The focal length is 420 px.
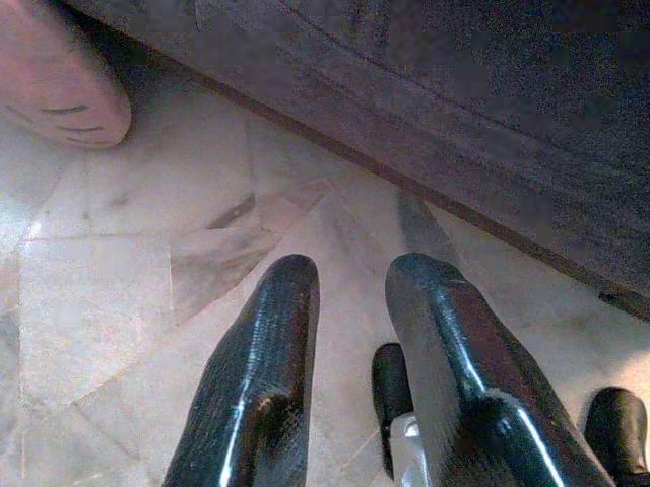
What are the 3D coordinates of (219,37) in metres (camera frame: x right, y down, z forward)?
(-0.104, -0.198, 0.392)

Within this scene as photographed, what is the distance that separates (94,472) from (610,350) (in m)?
0.82

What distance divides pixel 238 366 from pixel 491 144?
31.3cm

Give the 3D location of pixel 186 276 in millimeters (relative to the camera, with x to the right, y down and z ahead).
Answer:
(-235, 57, 682)

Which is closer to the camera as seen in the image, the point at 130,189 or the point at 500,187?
the point at 500,187

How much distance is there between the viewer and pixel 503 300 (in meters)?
0.69

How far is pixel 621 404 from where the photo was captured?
0.65 m

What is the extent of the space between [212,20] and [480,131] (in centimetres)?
25.9

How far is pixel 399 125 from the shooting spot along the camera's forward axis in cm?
36.7

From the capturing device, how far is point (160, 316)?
671 mm

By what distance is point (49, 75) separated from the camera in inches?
21.37

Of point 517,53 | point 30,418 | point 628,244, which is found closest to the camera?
point 517,53

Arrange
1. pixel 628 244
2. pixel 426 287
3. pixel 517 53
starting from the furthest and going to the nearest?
pixel 628 244 > pixel 517 53 > pixel 426 287

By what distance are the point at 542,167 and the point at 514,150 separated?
2.5cm

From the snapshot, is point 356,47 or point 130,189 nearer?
point 356,47

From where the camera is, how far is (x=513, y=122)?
0.967ft

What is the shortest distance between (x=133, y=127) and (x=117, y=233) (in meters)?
0.21

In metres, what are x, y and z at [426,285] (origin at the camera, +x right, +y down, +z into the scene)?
(0.018, 0.008, 0.077)

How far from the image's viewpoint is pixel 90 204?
2.379 ft

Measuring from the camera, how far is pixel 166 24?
42.3 centimetres

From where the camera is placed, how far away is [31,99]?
576 millimetres

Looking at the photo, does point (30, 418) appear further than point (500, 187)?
Yes

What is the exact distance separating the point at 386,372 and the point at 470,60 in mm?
489
